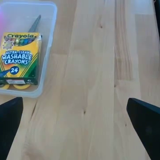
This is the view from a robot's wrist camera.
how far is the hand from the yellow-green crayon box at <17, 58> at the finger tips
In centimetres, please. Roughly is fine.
About 17cm.
